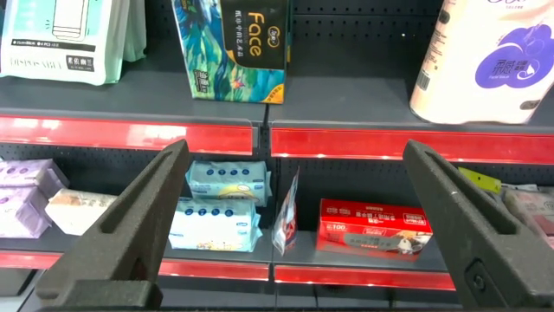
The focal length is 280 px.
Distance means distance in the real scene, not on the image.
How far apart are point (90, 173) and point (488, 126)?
93.2 cm

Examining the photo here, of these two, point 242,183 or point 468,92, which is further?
point 242,183

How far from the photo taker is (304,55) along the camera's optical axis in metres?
0.551

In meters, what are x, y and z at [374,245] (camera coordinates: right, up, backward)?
(0.225, -0.190, -0.655)

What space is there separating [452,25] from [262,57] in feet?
0.735

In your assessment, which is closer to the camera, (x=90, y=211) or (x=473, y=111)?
(x=473, y=111)

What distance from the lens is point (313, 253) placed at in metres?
0.690

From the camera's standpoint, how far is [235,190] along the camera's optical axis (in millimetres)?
714

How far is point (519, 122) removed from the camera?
0.381 meters

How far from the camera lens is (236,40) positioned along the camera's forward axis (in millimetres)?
361

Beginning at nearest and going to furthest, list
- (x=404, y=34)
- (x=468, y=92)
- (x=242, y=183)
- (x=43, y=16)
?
(x=468, y=92) < (x=43, y=16) < (x=404, y=34) < (x=242, y=183)

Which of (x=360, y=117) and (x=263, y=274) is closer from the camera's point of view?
(x=360, y=117)

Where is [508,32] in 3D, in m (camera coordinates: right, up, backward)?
(0.252, 0.141, -0.310)

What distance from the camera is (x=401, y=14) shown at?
0.553 meters

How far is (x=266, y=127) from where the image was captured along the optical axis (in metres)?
0.402

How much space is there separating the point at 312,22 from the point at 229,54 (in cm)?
27.9

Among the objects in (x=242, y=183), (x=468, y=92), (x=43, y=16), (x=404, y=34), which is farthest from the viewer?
(x=242, y=183)

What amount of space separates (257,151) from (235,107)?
2.89 inches

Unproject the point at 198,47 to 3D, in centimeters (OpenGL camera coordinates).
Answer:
(-10.0, 14.9, -37.1)

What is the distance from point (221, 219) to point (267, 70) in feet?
1.238

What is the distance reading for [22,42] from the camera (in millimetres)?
456

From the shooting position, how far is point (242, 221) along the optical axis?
0.642m

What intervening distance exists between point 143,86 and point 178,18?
15.5 cm
